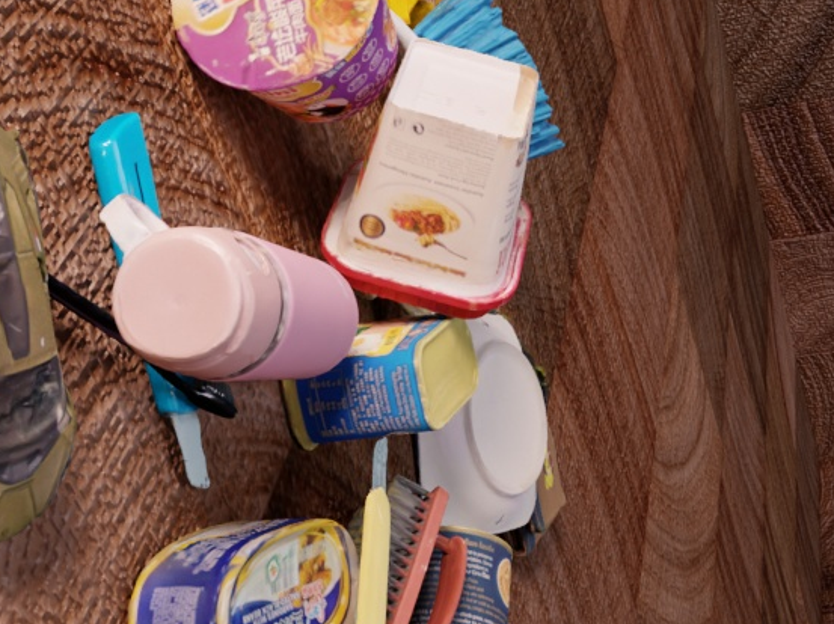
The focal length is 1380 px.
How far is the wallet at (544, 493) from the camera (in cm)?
112.5
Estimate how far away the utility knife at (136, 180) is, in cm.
64.3
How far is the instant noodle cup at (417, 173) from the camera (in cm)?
79.1
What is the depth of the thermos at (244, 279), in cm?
63.3
